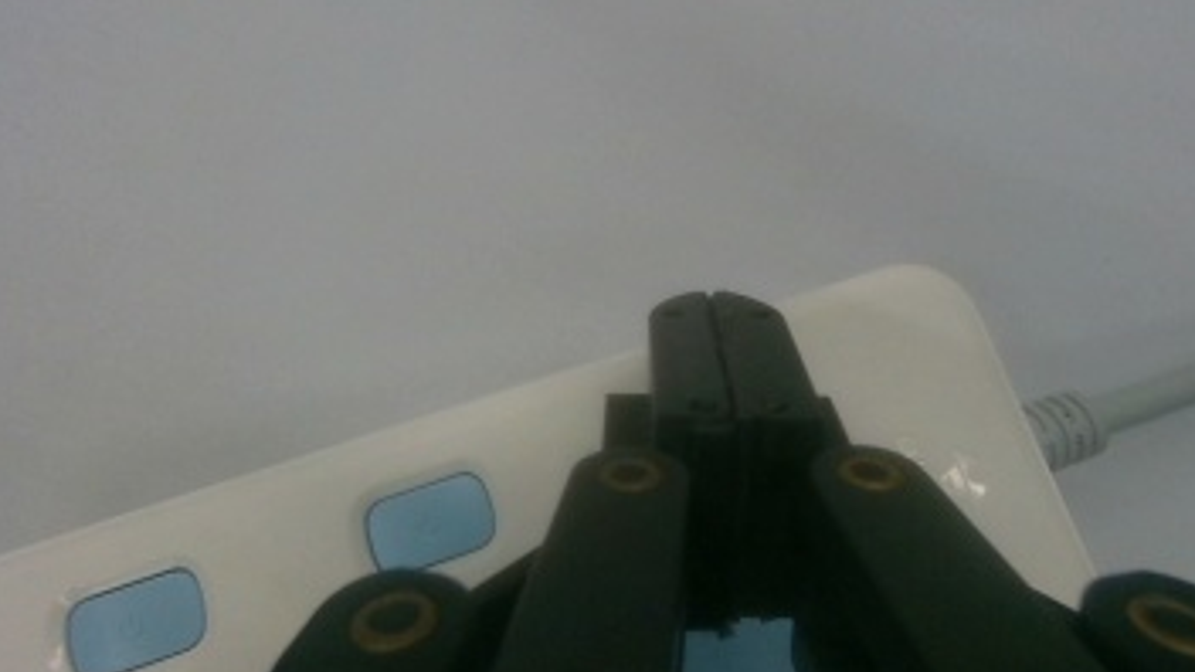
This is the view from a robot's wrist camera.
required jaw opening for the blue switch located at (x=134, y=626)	0.011 m
